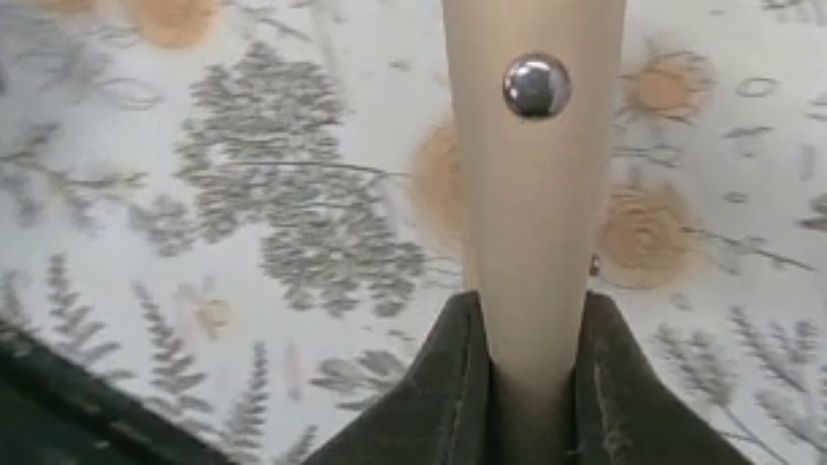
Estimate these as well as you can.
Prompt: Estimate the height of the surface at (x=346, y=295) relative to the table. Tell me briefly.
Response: It's 0.000 m up.

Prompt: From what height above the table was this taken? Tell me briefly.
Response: It's 0.262 m up.

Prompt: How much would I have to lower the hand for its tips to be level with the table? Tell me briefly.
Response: The tips are 0.123 m up.

